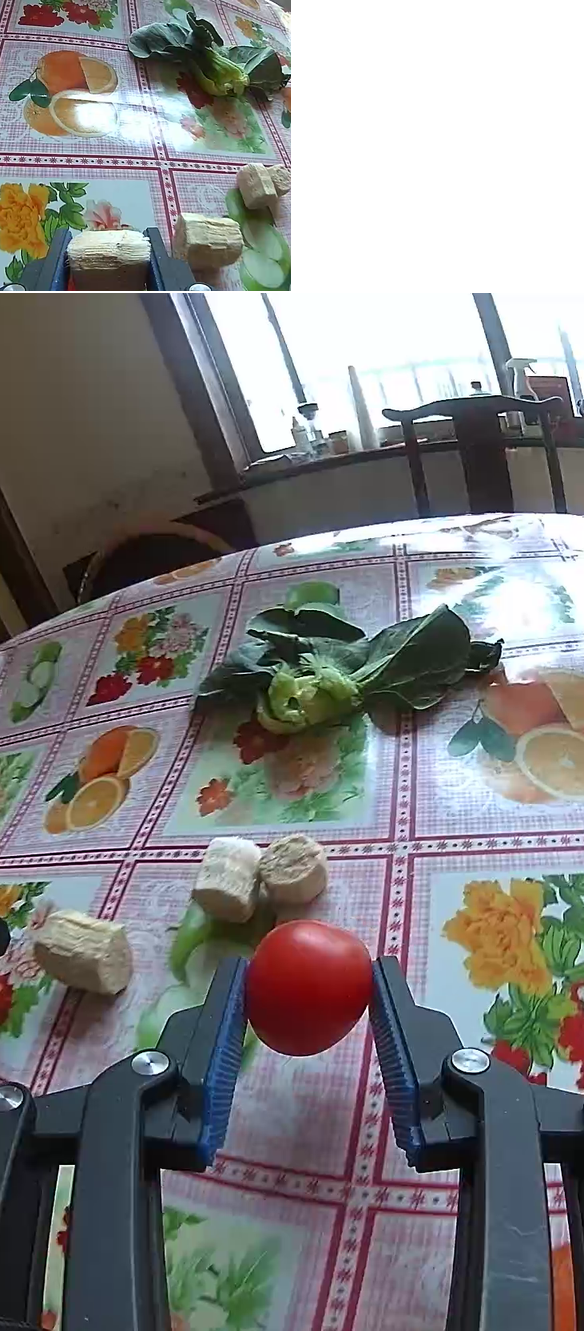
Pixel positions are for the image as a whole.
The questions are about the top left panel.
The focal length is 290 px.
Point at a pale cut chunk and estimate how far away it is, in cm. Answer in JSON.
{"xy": [108, 258], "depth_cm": 10.0}
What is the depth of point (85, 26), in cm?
24.5
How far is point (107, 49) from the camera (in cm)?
23.9
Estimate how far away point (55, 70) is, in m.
0.22
